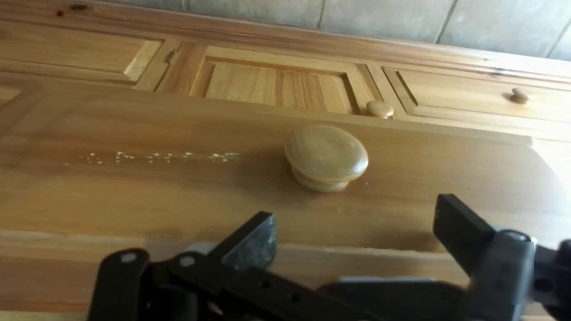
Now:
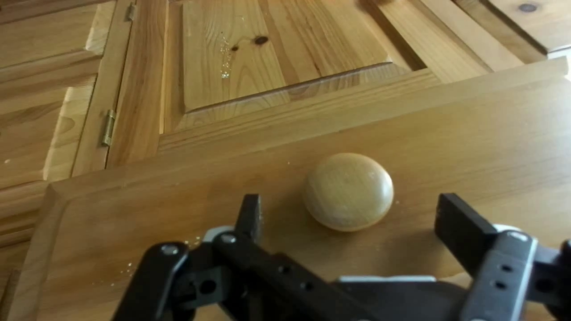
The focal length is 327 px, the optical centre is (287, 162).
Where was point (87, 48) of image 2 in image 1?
[125, 72]
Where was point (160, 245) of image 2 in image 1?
on the gripper
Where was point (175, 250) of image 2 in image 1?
on the gripper
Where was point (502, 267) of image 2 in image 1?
on the gripper
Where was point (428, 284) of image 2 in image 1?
on the gripper
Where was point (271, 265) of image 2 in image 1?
on the gripper
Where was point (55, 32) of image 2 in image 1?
[103, 50]
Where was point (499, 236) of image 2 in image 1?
on the gripper
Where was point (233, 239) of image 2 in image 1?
on the gripper
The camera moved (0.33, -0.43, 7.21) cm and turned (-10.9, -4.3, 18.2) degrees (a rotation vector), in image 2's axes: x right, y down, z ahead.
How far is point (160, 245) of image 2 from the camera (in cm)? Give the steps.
Same point in image 1: it moves with the camera, so can't triangulate
Estimated depth ≈ 10.8 cm
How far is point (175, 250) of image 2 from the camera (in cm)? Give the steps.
Same point in image 1: it moves with the camera, so can't triangulate
Estimated depth ≈ 10.7 cm
